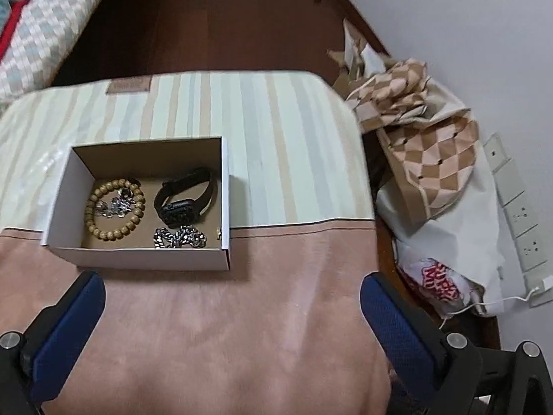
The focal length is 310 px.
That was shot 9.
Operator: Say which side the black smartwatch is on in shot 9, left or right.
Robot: left
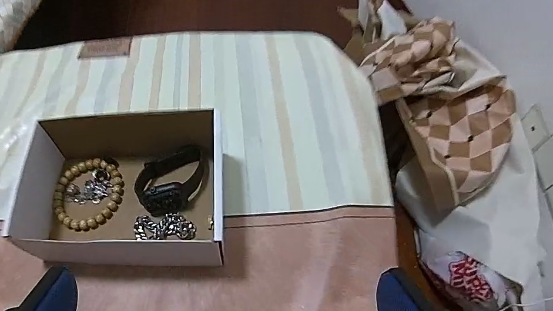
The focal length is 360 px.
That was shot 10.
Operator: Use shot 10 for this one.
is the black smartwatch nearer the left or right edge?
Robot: left
